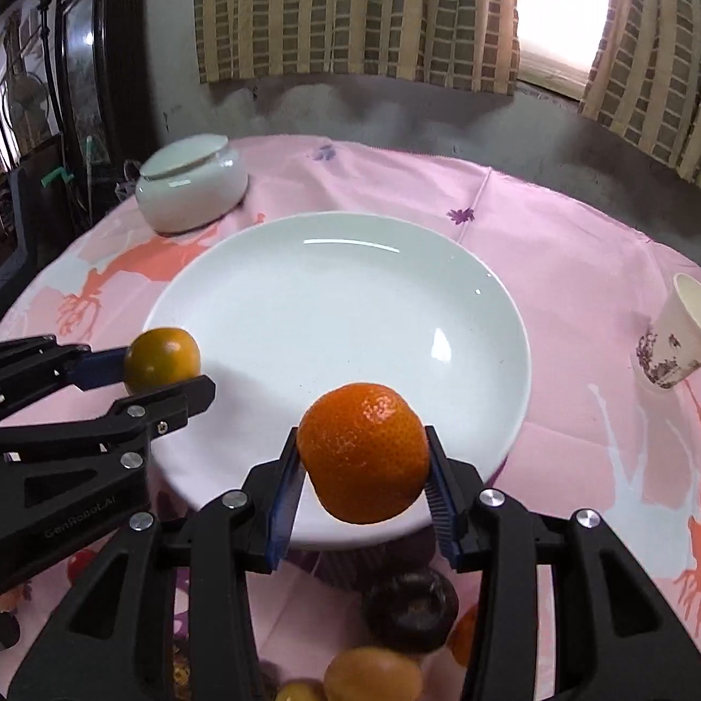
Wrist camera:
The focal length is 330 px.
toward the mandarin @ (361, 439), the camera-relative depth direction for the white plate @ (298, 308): closer
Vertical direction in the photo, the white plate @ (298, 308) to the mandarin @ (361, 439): down.
